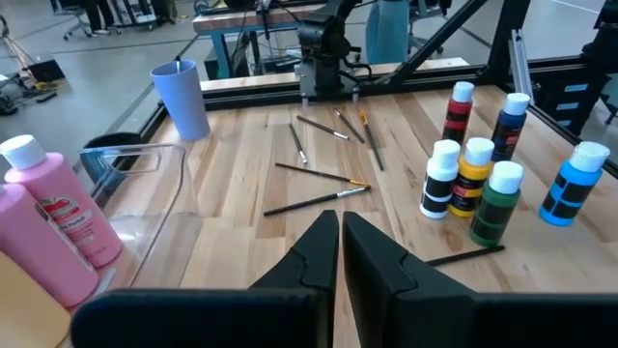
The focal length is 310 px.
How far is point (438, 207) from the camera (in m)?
0.38
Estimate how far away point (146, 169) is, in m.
0.53
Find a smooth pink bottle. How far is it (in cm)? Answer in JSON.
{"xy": [42, 170], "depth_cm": 29.3}
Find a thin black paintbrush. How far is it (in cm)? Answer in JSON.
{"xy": [344, 193], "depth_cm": 43.6}
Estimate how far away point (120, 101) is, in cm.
302.9
